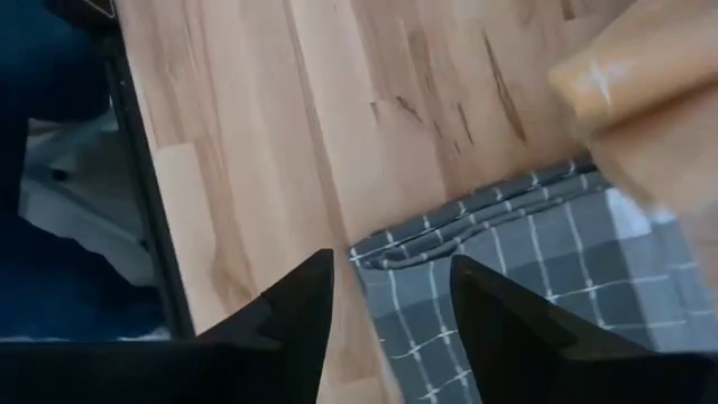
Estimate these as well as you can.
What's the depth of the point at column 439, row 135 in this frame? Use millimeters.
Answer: 303 millimeters
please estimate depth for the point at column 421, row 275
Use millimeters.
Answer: 282 millimeters
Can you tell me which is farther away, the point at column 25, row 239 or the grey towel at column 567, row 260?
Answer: The point at column 25, row 239
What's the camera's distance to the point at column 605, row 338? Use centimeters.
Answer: 6.1 centimeters
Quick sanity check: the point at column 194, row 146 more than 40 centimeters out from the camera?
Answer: Nope
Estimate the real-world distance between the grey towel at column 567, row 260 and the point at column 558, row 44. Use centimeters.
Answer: 18.2 centimeters
